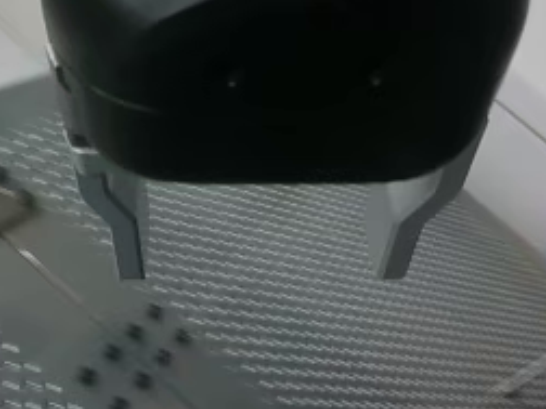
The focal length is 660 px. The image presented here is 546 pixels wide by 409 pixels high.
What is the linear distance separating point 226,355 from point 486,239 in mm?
623

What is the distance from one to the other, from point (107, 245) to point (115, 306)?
60mm

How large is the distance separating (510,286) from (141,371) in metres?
0.653

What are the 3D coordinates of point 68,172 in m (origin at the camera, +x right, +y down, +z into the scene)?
(-0.174, -0.028, 0.551)

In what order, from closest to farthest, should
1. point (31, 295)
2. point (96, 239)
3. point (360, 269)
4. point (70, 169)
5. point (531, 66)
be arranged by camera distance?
1. point (31, 295)
2. point (96, 239)
3. point (70, 169)
4. point (360, 269)
5. point (531, 66)

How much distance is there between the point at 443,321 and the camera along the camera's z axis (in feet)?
2.549

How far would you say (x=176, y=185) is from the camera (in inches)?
25.39

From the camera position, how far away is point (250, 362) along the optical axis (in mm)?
524

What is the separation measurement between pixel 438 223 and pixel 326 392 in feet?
1.494

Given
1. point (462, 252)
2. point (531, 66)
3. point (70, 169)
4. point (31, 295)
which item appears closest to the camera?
point (31, 295)

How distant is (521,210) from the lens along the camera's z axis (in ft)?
4.729

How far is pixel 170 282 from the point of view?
0.543m

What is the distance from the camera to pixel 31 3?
181.2 centimetres

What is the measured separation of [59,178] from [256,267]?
8.17 inches

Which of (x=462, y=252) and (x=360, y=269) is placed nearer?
(x=360, y=269)

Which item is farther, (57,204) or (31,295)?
(57,204)

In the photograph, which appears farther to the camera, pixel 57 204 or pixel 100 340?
pixel 57 204

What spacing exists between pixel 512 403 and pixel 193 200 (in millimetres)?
416

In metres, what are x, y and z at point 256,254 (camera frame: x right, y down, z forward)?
(-0.016, 0.050, 0.653)

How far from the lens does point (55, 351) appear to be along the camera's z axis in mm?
417

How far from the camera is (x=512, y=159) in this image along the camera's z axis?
142.4 cm

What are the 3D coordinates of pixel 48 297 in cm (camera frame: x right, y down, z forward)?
(-15.6, 6.5, 44.4)

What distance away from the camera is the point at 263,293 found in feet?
2.013
